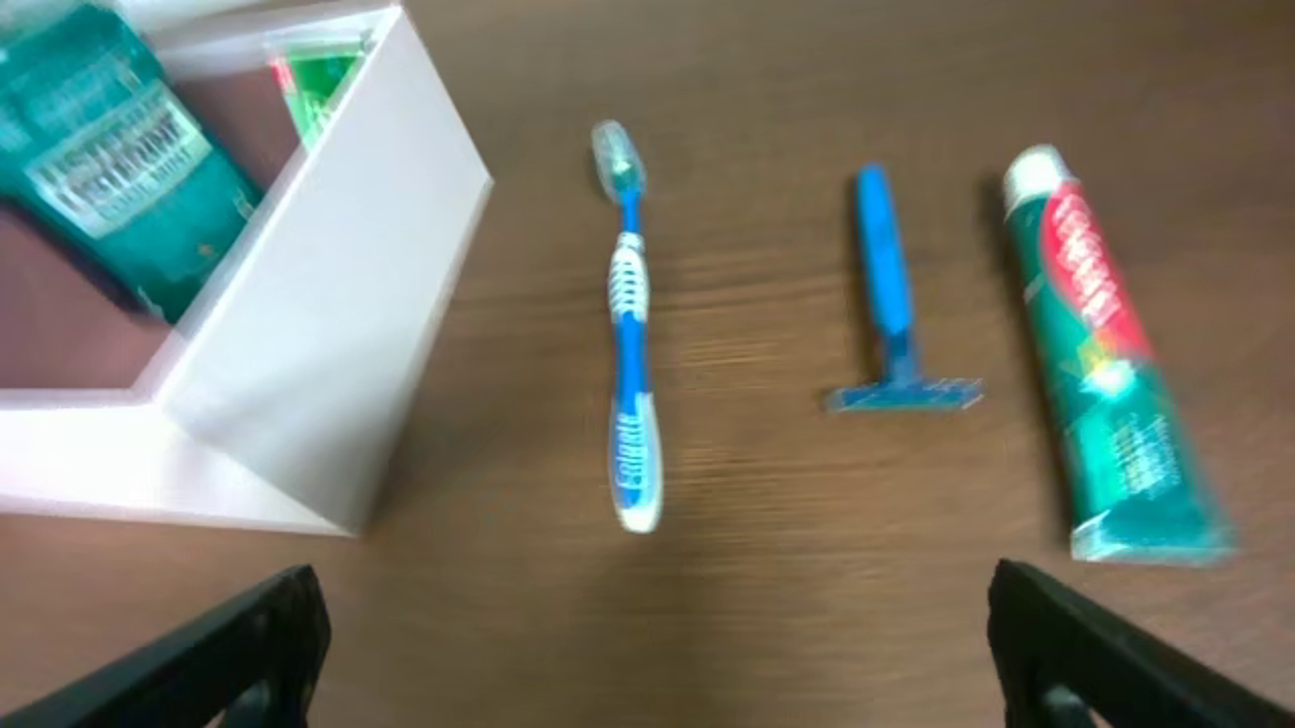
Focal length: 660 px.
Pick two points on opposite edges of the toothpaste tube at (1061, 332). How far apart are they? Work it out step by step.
Real size: about 13.0 cm
Opposite edges: (1006, 205), (1160, 562)
Apparent size = sqrt((1160 - 1006)^2 + (562 - 205)^2) = 389 px
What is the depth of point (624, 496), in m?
0.214
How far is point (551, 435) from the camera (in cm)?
24.3
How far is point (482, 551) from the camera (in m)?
0.223
